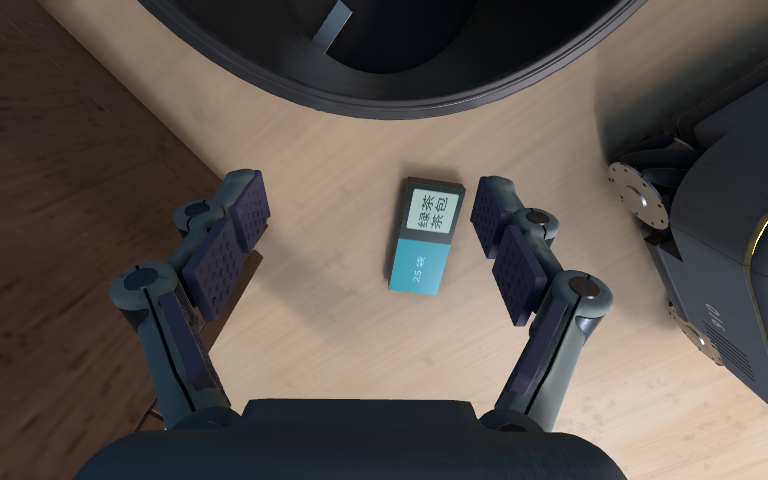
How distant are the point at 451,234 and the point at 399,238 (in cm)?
8.2

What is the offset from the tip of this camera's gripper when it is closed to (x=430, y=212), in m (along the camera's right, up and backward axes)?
(0.076, 0.027, -0.369)

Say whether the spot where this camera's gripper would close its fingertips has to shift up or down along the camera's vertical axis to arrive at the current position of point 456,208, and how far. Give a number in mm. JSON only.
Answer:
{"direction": "up", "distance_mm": 33}

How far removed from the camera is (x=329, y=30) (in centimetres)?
38.6

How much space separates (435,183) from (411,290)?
19.1 cm

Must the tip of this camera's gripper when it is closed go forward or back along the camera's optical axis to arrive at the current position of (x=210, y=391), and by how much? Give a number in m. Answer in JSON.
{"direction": "back", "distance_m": 0.067}

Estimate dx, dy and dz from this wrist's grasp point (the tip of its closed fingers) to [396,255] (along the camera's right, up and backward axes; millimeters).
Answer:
(26, -39, -404)

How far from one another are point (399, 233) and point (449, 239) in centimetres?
8.0

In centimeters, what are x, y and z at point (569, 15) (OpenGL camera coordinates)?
(8.5, 10.3, -15.4)

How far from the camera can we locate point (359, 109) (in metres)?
0.14

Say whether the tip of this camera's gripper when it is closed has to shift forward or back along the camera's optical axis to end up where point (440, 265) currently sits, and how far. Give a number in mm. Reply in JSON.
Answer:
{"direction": "forward", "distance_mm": 415}

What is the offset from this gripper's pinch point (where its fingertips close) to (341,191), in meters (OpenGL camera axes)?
(-0.060, 0.060, -0.378)

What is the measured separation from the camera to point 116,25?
41.1 centimetres

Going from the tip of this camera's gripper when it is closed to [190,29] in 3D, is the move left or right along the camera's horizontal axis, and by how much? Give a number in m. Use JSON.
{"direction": "left", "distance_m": 0.066}

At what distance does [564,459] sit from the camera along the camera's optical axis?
4.5cm

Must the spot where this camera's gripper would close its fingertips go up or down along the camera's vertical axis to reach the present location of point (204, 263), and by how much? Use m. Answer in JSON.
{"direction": "down", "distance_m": 0.021}

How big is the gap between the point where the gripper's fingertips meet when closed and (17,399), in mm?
251

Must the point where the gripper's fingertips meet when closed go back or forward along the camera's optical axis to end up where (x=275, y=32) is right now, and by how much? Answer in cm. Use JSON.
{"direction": "forward", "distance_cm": 10.9}

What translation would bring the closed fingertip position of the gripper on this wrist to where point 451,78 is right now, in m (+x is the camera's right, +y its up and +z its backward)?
(0.044, 0.079, -0.055)

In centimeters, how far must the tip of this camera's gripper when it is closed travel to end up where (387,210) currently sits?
39.6
